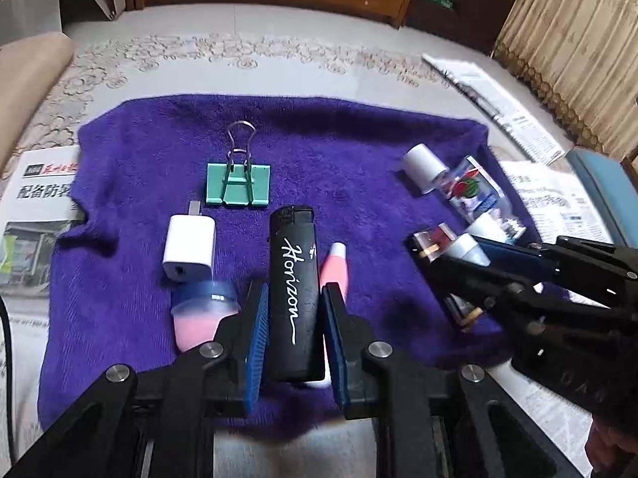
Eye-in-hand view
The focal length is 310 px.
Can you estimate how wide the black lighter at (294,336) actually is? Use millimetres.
19 millimetres
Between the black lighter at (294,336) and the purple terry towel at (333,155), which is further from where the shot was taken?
the purple terry towel
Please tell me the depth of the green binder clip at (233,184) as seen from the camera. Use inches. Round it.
8 inches
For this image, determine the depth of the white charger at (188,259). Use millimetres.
147 millimetres
